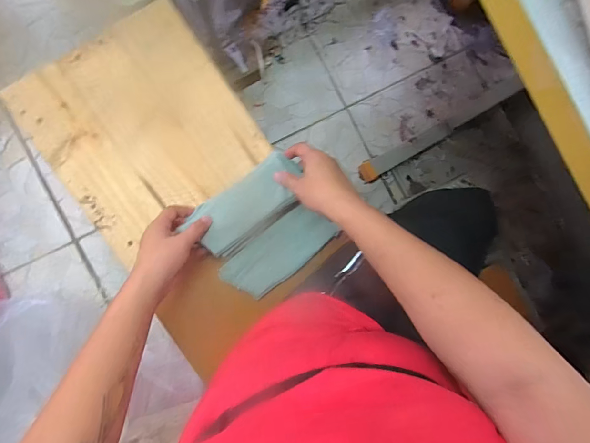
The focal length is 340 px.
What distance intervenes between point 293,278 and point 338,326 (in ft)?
0.489

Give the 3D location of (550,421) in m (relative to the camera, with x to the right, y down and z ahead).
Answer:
(0.182, 0.143, 0.242)

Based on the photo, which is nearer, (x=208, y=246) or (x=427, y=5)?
(x=208, y=246)

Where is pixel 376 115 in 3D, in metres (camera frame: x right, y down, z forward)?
(0.243, -0.317, 1.021)

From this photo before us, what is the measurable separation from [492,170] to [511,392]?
944 millimetres

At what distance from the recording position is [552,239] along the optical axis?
94.5 centimetres

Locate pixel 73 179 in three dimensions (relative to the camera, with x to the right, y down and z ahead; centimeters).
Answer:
(-34.1, -6.4, 53.4)

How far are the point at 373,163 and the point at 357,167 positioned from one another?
0.153 ft

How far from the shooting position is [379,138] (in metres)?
1.006

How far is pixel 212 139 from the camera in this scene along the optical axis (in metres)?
0.560

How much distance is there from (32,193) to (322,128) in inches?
32.30

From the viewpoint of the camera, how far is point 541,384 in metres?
0.254

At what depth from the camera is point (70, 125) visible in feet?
1.763

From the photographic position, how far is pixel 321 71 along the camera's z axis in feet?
3.362

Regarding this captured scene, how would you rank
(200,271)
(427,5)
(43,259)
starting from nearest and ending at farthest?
(200,271) < (43,259) < (427,5)

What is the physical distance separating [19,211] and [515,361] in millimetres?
1131

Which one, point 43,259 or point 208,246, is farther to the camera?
point 43,259

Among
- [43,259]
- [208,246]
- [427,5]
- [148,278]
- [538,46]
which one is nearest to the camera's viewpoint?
[538,46]

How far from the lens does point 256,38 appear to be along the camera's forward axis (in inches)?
37.78

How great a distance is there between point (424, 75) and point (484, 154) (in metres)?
0.306

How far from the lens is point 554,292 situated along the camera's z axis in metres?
0.985

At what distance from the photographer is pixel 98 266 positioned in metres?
0.942

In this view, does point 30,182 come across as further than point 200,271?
Yes
